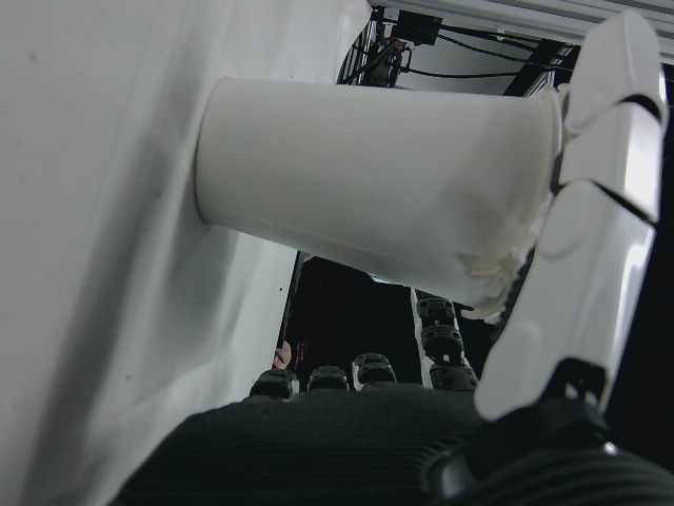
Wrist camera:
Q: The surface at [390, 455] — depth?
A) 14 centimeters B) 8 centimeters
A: B
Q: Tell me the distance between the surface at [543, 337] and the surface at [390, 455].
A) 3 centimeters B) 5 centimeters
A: A
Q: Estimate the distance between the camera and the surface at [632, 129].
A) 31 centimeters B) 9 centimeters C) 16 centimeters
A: B
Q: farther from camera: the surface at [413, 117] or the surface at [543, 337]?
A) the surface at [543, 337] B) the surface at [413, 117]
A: B
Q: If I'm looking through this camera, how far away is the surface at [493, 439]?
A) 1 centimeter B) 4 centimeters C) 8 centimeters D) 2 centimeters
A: C
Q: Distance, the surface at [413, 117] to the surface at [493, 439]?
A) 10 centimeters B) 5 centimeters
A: A
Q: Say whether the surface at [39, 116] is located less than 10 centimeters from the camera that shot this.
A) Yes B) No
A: A
